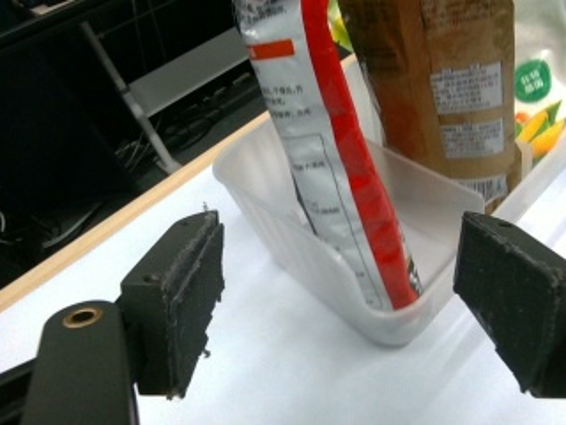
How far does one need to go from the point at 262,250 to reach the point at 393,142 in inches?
5.26

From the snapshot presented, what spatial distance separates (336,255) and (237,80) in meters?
2.16

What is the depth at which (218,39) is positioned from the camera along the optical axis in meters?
1.67

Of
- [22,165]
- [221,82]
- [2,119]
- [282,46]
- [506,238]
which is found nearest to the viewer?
[506,238]

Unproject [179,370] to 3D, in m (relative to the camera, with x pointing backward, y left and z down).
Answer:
(-0.073, 0.019, 0.030)

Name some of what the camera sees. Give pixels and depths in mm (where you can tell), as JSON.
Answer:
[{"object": "clear plastic tub", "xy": [321, 266]}, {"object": "upright red packet", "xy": [347, 177], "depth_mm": 143}, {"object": "red-and-white packet", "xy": [329, 149], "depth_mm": 137}, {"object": "brown packet", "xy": [446, 91], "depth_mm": 176}, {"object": "white-and-green packet", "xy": [552, 80], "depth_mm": 228}]

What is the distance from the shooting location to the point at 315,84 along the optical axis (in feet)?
0.41

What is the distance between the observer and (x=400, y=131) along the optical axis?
0.21m

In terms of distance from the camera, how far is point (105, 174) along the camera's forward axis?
4.650 feet

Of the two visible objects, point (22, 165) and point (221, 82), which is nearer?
point (22, 165)

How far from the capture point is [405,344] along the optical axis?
8.59 inches

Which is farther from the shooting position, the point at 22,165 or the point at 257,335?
the point at 22,165

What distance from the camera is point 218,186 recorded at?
1.240 ft

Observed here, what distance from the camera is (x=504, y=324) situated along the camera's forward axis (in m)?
0.08

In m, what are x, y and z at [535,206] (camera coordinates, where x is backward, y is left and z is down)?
(-0.256, -0.175, -0.004)

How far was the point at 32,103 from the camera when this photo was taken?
122.9 cm

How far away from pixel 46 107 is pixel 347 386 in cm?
134.7

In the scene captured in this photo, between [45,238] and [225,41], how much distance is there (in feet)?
3.61
